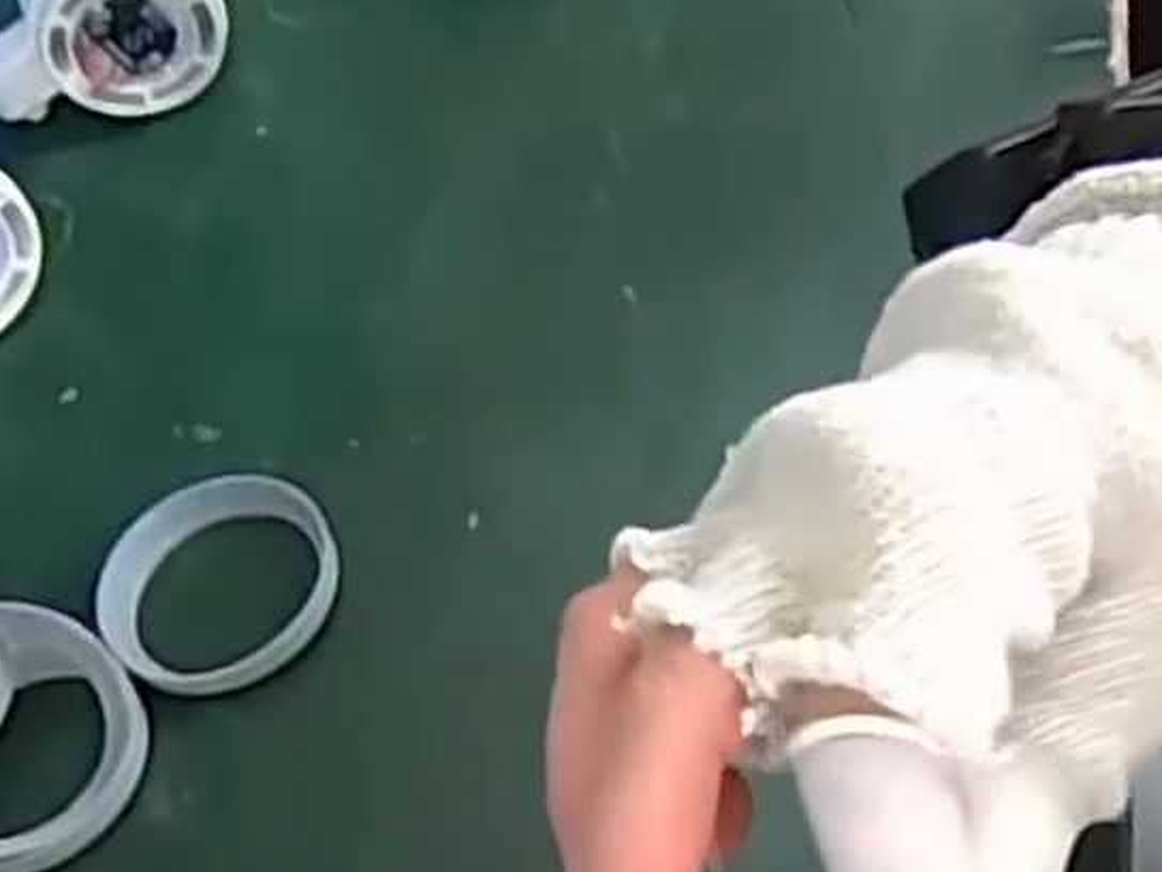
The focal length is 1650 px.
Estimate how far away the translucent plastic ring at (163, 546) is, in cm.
41.6
